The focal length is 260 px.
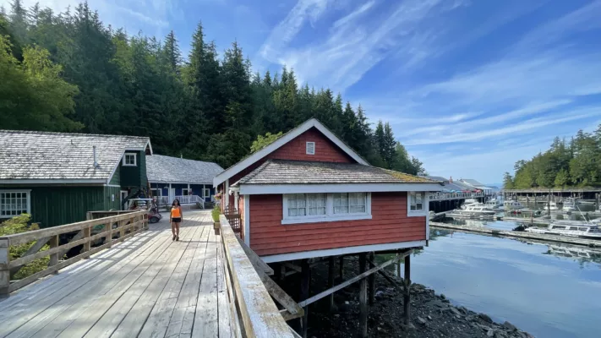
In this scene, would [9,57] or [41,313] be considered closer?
[41,313]

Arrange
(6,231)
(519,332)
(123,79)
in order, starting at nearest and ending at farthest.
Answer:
1. (6,231)
2. (519,332)
3. (123,79)

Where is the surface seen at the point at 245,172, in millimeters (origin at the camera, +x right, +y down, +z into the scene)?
(-2392, 166, 11383)

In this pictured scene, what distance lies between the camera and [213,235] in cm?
1009

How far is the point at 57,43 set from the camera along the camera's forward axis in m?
33.0

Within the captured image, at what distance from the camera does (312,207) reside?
348 inches

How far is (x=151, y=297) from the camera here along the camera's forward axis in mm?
3920

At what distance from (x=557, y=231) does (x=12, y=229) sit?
39.7m

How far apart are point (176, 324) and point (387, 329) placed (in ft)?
33.0

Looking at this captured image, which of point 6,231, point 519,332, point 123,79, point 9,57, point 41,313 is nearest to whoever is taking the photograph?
point 41,313

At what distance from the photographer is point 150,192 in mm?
19734

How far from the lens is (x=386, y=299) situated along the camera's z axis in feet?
43.7

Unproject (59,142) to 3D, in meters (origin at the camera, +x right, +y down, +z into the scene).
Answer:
(-13.48, -1.49, 14.63)

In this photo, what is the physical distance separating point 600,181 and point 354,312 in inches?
3238

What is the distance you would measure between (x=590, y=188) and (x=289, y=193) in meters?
84.6

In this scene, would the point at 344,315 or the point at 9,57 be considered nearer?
the point at 344,315

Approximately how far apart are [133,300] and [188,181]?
26231 millimetres

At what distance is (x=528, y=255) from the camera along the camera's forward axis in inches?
856

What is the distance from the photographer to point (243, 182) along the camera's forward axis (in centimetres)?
775

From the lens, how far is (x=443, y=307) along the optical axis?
41.4ft

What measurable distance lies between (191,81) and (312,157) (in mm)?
41267

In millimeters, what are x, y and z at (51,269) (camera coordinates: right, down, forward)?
(-4776, 1935, 5008)

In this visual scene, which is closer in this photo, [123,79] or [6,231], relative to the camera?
[6,231]
